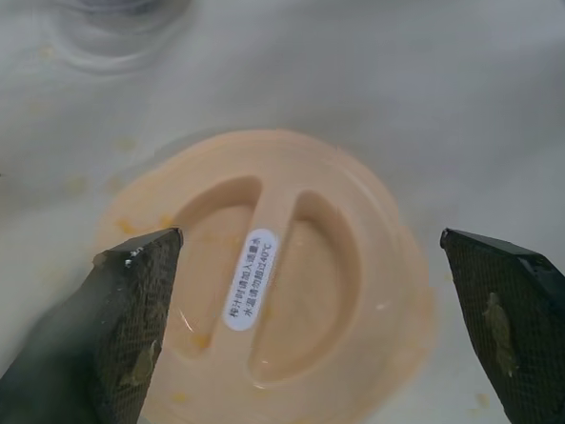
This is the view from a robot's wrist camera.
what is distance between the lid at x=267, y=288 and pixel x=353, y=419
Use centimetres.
5.7
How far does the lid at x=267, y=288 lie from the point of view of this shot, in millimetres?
146
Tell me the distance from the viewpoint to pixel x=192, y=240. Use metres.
0.163
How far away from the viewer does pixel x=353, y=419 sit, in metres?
0.137
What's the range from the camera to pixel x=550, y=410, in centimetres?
6.2
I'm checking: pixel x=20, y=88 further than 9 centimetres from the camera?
yes
